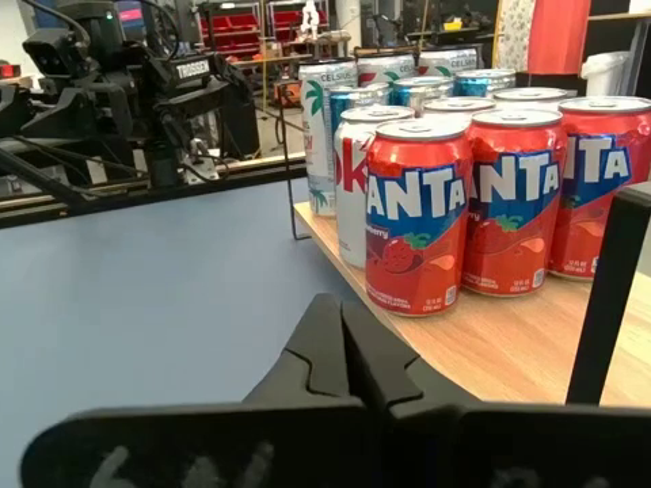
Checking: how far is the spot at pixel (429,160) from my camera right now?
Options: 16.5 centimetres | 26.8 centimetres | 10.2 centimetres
26.8 centimetres

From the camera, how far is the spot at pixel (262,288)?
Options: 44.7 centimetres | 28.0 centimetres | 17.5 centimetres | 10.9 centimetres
44.7 centimetres

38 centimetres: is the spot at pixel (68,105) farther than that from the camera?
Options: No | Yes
Yes

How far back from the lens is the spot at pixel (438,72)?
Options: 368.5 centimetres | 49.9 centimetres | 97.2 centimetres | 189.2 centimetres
49.9 centimetres

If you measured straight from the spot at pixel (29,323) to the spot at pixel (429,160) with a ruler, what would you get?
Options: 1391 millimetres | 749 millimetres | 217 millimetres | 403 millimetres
403 millimetres

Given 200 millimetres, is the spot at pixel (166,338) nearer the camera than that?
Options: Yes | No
No

